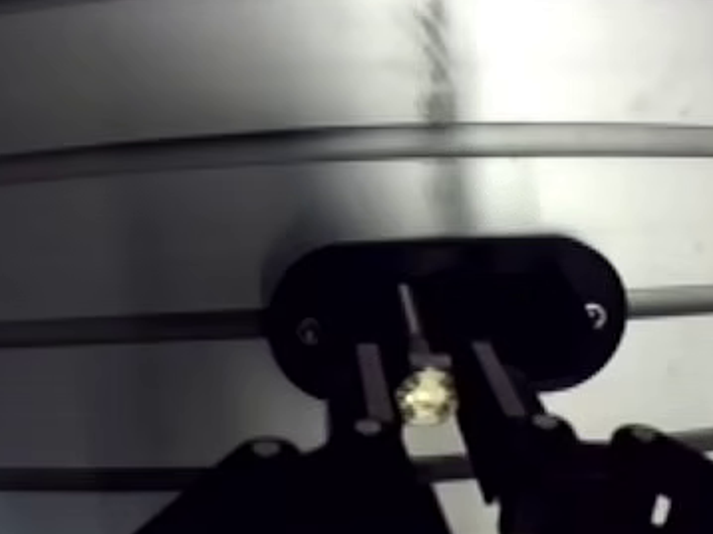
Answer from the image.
please estimate depth for the spot at column 235, row 82
In centimetres, please. Just the number. 20.3
Please tell me the depth of the spot at column 213, row 201 as seen from the camera. In centimetres, please. Just the number. 20.9
Could you work out the distance between the black oval holder @ column 547, row 298 and the spot at column 213, row 201? In centimetres, please. Just the number. 9.7
camera to the black oval holder @ column 547, row 298 distance pls
In centimetres, please. Just the number. 20.9
I want to know how far the spot at column 66, row 284 is from the camera. In centimetres, please. Just the number. 21.1
Camera distance of the spot at column 110, row 191? In centimetres, please. Just the number. 20.7
distance from the spot at column 199, row 149 to the spot at column 235, row 82? In centimetres, please. Just the number. 2.2
camera to the spot at column 6, row 217 distance pls
In centimetres, please. Just the number. 20.6
